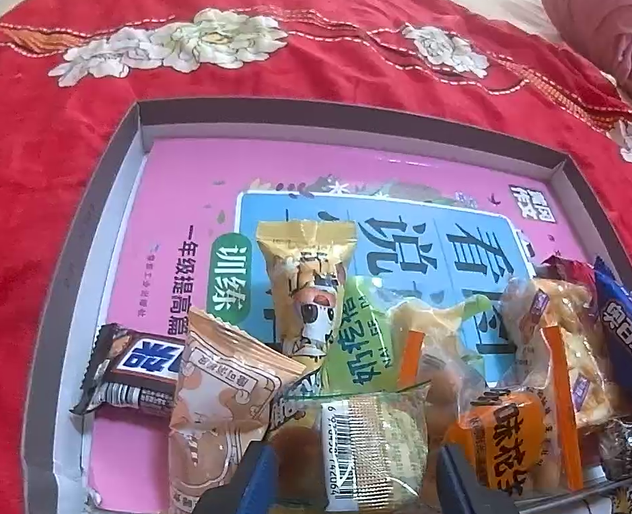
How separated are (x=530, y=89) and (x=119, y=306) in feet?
1.34

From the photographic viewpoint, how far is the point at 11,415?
0.439 feet

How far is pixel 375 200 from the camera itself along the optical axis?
23.5cm

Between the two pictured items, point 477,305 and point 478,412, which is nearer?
point 478,412

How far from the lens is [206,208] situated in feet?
0.70

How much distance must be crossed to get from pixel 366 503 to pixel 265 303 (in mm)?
106

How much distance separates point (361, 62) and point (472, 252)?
196 mm

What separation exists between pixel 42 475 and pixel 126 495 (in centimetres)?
3.3

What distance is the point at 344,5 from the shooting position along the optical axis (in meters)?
0.41

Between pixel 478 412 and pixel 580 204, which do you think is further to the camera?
pixel 580 204

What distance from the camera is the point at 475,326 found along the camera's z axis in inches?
7.55

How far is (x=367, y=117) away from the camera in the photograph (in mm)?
251

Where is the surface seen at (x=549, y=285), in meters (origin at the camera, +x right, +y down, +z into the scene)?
(0.113, 0.010, 0.179)

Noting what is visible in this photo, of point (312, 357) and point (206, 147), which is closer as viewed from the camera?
point (312, 357)

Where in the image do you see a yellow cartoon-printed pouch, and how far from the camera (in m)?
(301, 282), 0.146 m

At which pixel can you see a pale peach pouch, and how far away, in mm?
(214,397), 114 mm

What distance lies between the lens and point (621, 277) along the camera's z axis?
0.21 meters

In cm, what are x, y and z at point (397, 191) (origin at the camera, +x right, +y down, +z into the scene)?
(4.7, -4.0, 24.4)

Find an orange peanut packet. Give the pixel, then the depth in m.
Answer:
[502,433], 0.118 m

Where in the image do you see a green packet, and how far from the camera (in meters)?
[362, 335], 0.158 meters

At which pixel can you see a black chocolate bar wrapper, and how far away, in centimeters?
[132,380], 13.5 centimeters

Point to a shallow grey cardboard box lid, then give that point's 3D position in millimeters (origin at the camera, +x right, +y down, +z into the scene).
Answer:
[57,293], at (-104, 9, 144)

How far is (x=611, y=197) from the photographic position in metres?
0.29
